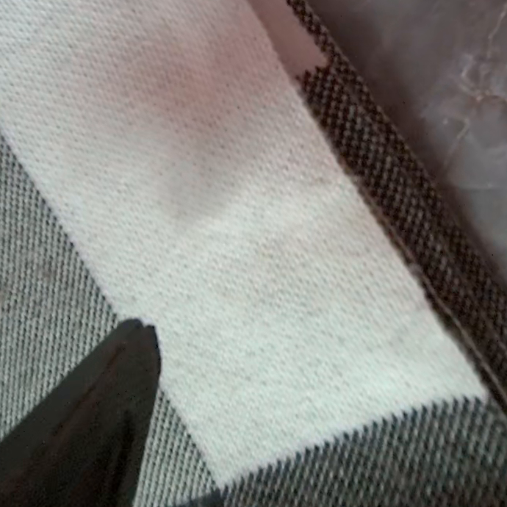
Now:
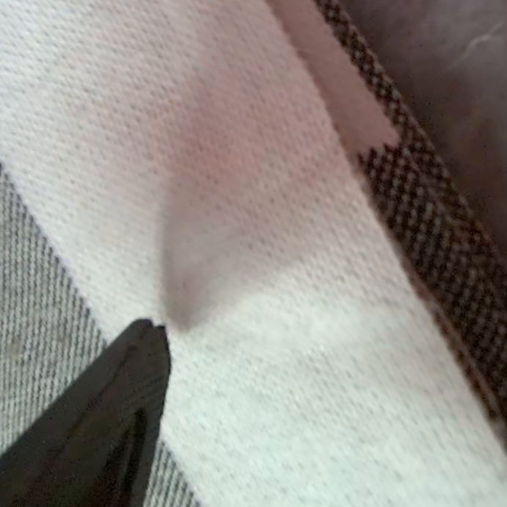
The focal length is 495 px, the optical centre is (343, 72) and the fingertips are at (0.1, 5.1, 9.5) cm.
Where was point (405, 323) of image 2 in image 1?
[336, 197]
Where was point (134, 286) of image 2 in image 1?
[113, 212]
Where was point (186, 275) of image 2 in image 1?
[159, 192]
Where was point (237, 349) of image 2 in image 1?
[205, 251]
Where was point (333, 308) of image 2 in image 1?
[280, 195]
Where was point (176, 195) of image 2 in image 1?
[149, 122]
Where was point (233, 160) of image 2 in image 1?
[196, 86]
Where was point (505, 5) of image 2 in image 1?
out of view
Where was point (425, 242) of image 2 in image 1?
[350, 137]
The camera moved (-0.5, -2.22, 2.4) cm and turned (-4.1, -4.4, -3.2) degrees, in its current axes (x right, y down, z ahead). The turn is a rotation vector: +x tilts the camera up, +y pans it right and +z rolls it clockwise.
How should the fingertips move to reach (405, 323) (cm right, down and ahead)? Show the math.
Match in image 1: (336, 197)
Lens distortion: small
Corrected for the turn = (336, 197) rotated by (4.1, 4.4, 3.2) degrees = (368, 161)
Shift in y = 161 - 323 = -162 px
Pixels from centre = 161 - 72 = 89 px
Depth = (focal length × move down - pixels from centre × move ahead) / shift = (495 × (-2.22) - 89 × 2.4) / (-162) = (-1098.9 - 213.6) / (-162) = -1312.5 / (-162) = 8.1 cm
Right of the camera ≈ 1.0 cm
Down from the camera ≈ 3.8 cm
From the fingertips = (right, down, depth) - fingertips = (1.0, 3.8, 8.1) - (0.1, 5.1, 9.5) = (0.9, -1.3, -1.4) cm
Is that point where the fingertips would close? maybe
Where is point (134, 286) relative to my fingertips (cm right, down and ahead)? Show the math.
Match in image 1: (113, 212)
Lens distortion: small
Corrected for the turn = (113, 212) rotated by (4.1, 4.4, 3.2) degrees = (155, 159)
Shift in y = 159 - 286 = -127 px
Pixels from centre = 159 - 72 = 87 px
Depth = (focal length × move down - pixels from centre × move ahead) / shift = (495 × (-2.22) - 87 × 2.4) / (-127) = (-1098.9 - 208.8) / (-127) = -1307.7 / (-127) = 10.3 cm
Right of the camera ≈ -4.4 cm
Down from the camera ≈ 4.2 cm
From the fingertips = (right, down, depth) - fingertips = (-4.4, 4.2, 10.3) - (0.1, 5.1, 9.5) = (-4.5, -0.9, 0.8) cm
Is that point where the fingertips would close? maybe
